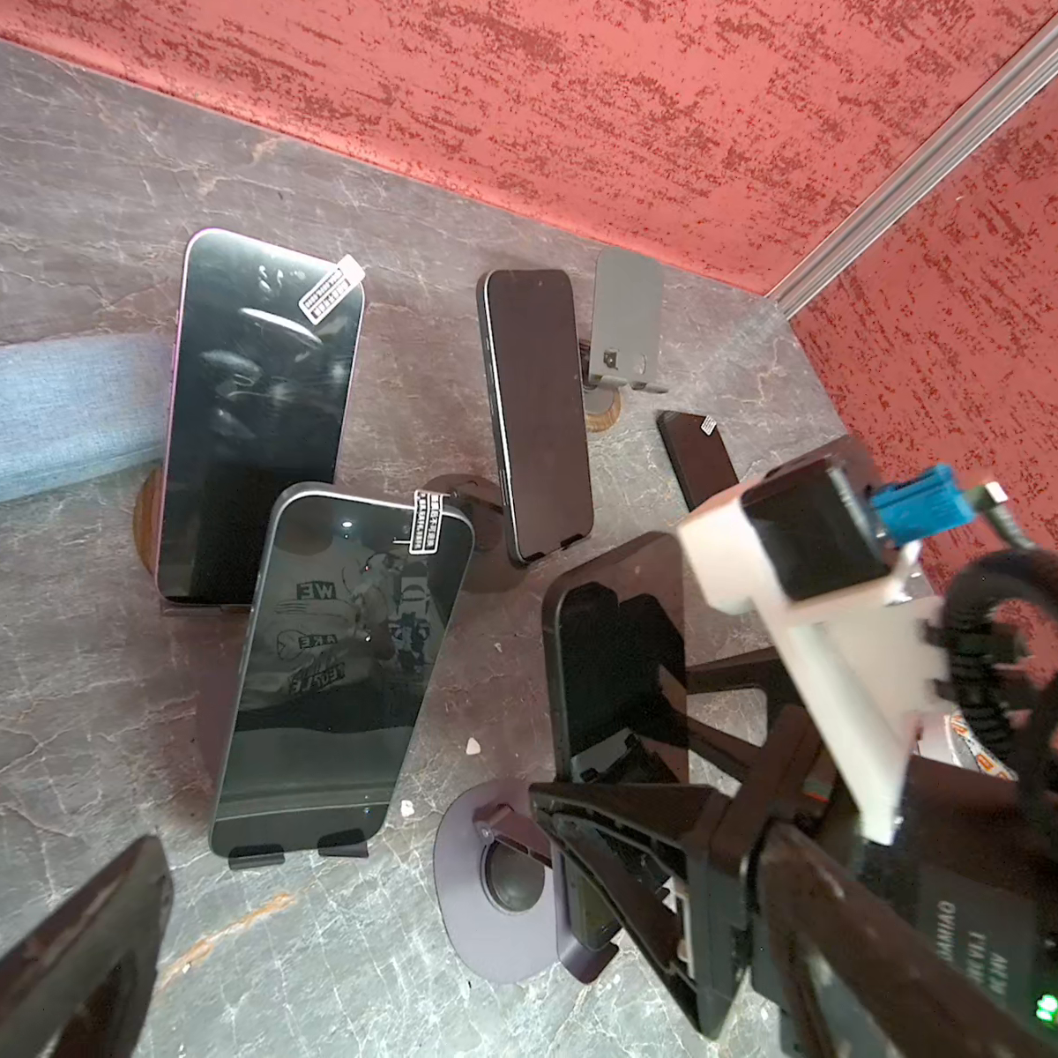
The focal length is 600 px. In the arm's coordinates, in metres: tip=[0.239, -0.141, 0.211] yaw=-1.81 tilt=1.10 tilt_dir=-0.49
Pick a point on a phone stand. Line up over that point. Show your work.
Phone stand: pixel (490, 901)
Where the gripper would land: (244, 917)
Gap right in the picture ~ 0.116 m
Gap up in the picture ~ 0.007 m
Picture right, in the arm's axes = (cos(yaw), sin(yaw)) = (cos(-1.81), sin(-1.81)) = (-0.237, -0.972)
Picture up, in the arm's axes = (-sin(yaw), cos(yaw)) = (0.972, -0.237)
Move = gap right * picture right + gap up * picture up = 0.116 * (-0.237, -0.972) + 0.007 * (0.972, -0.237) = (-0.021, -0.114) m
New position = tip + move = (0.239, -0.141) + (-0.021, -0.114) = (0.218, -0.255) m
Length of the move = sqrt((-0.021)**2 + (-0.114)**2) = 0.116 m
Lined up before the move (within 0.02 m)? 0.116 >= 0.02, so no
